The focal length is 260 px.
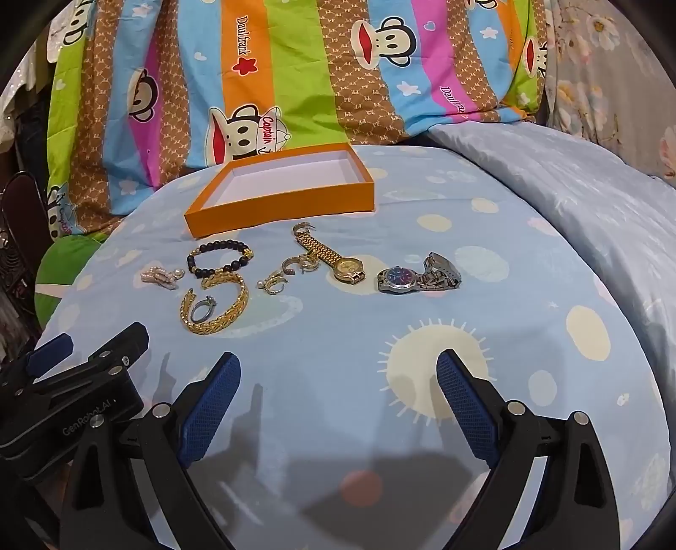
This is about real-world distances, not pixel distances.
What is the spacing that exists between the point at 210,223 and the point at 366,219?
6.55 inches

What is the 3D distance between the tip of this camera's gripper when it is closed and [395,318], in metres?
0.052

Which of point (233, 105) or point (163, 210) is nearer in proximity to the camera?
point (163, 210)

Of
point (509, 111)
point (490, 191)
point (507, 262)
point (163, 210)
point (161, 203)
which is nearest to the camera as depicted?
point (507, 262)

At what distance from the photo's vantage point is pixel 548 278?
176 mm

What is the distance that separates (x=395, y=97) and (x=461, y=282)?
59.5 cm

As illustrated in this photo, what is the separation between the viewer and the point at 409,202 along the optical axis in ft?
0.919

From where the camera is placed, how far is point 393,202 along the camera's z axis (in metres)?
0.280

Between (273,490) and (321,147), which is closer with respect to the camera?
(273,490)

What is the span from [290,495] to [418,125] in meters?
0.653

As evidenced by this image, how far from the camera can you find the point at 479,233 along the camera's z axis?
0.747ft

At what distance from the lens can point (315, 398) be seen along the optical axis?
131 millimetres

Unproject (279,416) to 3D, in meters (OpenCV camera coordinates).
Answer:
(-0.032, 0.069, 0.124)

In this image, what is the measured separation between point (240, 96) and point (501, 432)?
734 mm

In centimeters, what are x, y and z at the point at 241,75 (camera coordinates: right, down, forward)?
(-24.9, -53.3, 47.2)

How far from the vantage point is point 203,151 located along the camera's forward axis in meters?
0.528

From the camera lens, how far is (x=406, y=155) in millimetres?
421

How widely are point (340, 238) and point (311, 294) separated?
7.2cm

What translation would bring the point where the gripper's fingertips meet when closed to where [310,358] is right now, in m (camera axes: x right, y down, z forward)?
(-0.018, 0.006, 0.020)

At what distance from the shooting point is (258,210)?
253 millimetres

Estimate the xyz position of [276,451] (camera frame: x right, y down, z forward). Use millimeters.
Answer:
(-31, 83, 110)

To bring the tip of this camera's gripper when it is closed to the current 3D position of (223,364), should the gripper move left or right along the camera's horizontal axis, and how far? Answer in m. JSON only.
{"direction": "left", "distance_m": 0.050}

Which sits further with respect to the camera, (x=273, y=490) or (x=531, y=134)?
(x=531, y=134)

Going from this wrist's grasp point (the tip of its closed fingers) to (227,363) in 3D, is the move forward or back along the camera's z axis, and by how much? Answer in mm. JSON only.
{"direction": "back", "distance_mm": 29}

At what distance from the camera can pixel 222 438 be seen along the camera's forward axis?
114mm

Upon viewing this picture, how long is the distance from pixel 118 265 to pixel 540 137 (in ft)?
3.223

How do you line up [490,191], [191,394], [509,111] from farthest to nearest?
1. [509,111]
2. [490,191]
3. [191,394]
